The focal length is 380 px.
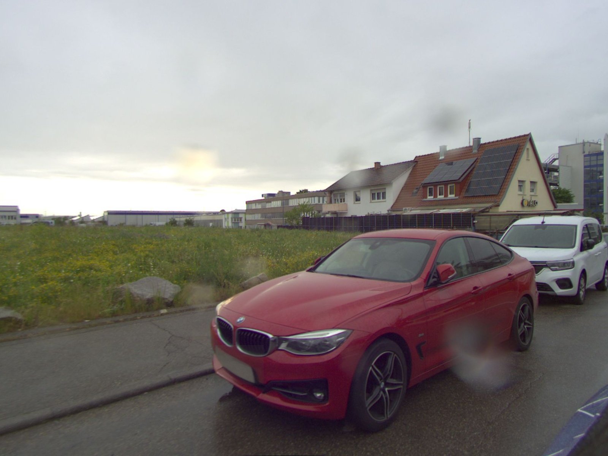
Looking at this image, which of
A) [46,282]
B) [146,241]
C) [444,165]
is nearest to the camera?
[46,282]

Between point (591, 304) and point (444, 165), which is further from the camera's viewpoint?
point (444, 165)

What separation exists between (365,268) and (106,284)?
4347 millimetres

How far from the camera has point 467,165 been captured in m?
35.2

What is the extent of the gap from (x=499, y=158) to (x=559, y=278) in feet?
95.9

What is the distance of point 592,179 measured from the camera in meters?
81.2

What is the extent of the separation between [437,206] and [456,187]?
2.31 meters

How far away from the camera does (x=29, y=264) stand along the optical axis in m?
9.67

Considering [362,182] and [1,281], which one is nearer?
[1,281]

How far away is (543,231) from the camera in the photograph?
32.4ft

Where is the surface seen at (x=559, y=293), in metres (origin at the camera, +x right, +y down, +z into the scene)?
(4.92, 1.21, 7.53)

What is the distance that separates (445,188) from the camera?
35773 mm

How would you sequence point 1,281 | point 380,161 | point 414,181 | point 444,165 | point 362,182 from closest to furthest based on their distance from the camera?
point 1,281
point 444,165
point 414,181
point 362,182
point 380,161

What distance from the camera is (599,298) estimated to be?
8301 millimetres

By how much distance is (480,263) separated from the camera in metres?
4.30

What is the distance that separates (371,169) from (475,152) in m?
14.4

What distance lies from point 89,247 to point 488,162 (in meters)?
32.4

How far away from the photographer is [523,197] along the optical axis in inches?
1273

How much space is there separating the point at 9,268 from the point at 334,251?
8.38 m

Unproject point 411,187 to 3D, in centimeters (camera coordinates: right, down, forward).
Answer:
(1134, -408, 4036)

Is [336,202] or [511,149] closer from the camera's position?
[511,149]

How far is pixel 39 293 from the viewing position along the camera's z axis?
5.98 metres

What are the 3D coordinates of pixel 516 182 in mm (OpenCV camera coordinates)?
(17337, -3582, 31678)
